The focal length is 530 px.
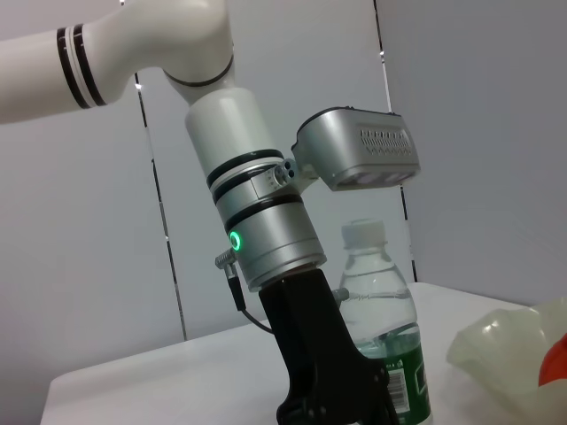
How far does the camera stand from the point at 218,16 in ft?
1.170

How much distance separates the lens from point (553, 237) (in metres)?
0.660

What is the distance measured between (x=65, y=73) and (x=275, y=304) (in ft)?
0.702

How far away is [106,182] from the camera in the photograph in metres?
0.788

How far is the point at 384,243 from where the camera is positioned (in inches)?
15.99

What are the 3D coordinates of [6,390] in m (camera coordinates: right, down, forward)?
(-0.396, 0.248, 0.758)

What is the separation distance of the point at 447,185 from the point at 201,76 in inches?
21.15

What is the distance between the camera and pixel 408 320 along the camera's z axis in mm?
397

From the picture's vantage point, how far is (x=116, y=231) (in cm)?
79.5

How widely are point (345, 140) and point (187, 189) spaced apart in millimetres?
541

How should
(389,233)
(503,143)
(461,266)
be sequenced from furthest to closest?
(389,233)
(461,266)
(503,143)

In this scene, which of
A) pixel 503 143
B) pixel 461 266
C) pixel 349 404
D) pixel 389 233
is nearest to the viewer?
pixel 349 404

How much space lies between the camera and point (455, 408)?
0.467 m

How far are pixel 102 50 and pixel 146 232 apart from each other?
471mm

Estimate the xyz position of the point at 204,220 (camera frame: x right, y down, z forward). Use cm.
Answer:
(-13.3, 1.0, 83.7)

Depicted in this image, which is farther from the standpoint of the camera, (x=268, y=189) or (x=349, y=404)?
(x=268, y=189)

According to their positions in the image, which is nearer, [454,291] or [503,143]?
[503,143]

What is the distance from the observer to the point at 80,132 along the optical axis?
772 mm

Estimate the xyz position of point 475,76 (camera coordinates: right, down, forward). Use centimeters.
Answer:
(24.9, -18.3, 72.4)

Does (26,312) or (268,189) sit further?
(26,312)

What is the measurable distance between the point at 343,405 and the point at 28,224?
0.608 meters

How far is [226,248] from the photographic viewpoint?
851mm

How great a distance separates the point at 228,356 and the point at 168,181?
28.0cm
